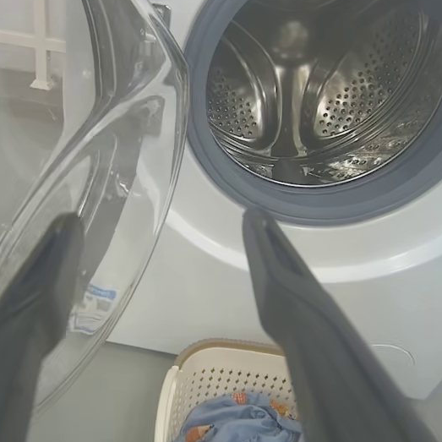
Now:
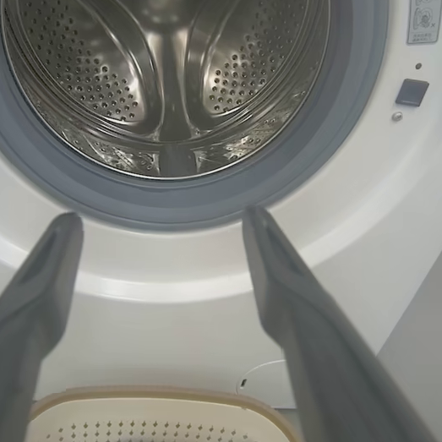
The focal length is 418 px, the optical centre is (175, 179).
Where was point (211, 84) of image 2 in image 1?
[323, 111]
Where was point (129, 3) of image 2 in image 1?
[264, 42]
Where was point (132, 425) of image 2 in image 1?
[256, 377]
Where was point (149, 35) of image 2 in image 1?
[277, 68]
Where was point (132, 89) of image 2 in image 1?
[253, 111]
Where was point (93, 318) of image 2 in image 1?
[236, 287]
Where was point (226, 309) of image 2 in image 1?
[342, 293]
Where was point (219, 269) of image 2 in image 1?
[340, 260]
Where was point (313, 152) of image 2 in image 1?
[430, 173]
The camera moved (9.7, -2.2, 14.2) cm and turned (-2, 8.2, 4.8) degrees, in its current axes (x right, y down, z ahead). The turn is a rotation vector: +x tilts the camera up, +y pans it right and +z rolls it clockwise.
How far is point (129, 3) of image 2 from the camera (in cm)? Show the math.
Same point in image 1: (264, 42)
Lens distortion: small
Corrected for the turn = (264, 42) rotated by (2, -8.2, -4.8) degrees = (191, 24)
Parallax in x = 191 − 129 = 62 px
Pixels from centre = 191 − 175 = 16 px
Depth = (focal length × move right − pixels from centre × move ahead) / parallax = (418 × 9.7 − 16 × 14.2) / 62 = (4054.6 − 227.2) / 62 = 3827.4 / 62 = 61.7 cm
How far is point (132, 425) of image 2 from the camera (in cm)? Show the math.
Same point in image 1: (256, 377)
Lens distortion: small
Corrected for the turn = (256, 377) rotated by (2, -8.2, -4.8) degrees = (210, 351)
Parallax in x = 210 − 132 = 78 px
Pixels from centre = 210 − 175 = 35 px
Depth = (focal length × move right − pixels from centre × move ahead) / parallax = (418 × 9.7 − 35 × 14.2) / 78 = (4054.6 − 497) / 78 = 3557.6 / 78 = 45.6 cm
